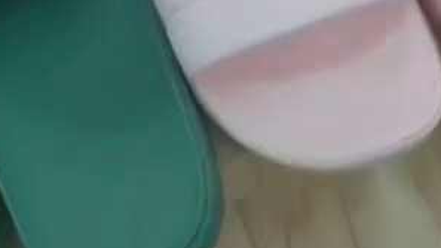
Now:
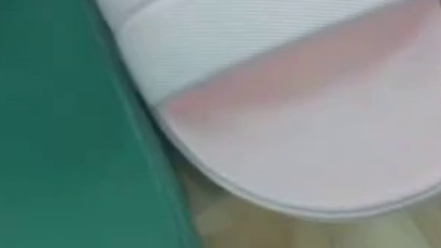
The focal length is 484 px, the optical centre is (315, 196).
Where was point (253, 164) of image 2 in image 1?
[264, 124]
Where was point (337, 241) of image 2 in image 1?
[351, 210]
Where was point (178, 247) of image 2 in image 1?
[204, 181]
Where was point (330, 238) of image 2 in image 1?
[344, 207]
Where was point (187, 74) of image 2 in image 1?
[216, 53]
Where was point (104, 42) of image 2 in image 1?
[158, 28]
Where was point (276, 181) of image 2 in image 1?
[281, 138]
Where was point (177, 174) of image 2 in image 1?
[207, 130]
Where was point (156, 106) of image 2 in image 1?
[192, 76]
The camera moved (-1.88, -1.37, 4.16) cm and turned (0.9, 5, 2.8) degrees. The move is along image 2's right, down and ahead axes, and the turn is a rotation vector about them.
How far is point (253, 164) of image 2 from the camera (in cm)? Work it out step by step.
In image 1: (264, 124)
Lens distortion: small
With the camera's turn undone = (264, 124) rotated by (-0.9, -5, -2.8) degrees = (218, 134)
Shift in x = 218 - 253 = -35 px
Pixels from centre = 218 - 315 = -97 px
Depth = (focal length * move right - pixels from centre * move ahead) / shift = (484 * (-1.88) - (-97) * 4.16) / (-35) = (-909.92 - (-403.52)) / (-35) = -506.4 / (-35) = 14.5 cm
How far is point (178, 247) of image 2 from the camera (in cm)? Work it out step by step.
In image 1: (204, 181)
Lens distortion: small
With the camera's turn undone = (204, 181) rotated by (-0.9, -5, -2.8) degrees = (158, 195)
Shift in y = 195 - 247 = -52 px
Pixels from centre = 195 - 196 = -1 px
Depth = (focal length * move down - pixels from centre * move ahead) / shift = (484 * (-1.37) - (-1) * 4.16) / (-52) = (-663.08 - (-4.16)) / (-52) = -658.92 / (-52) = 12.7 cm
